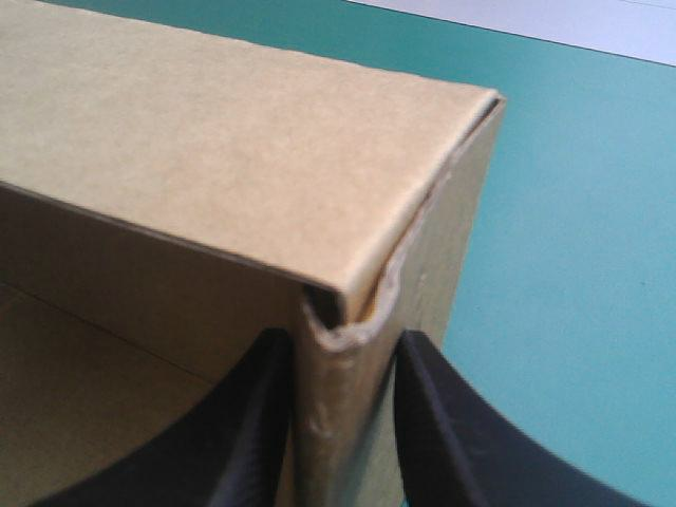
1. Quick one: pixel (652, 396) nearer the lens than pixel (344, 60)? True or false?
true
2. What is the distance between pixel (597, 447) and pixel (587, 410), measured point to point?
about 1.7 cm
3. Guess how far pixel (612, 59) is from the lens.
about 42.5 cm
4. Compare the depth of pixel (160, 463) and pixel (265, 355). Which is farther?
pixel (265, 355)
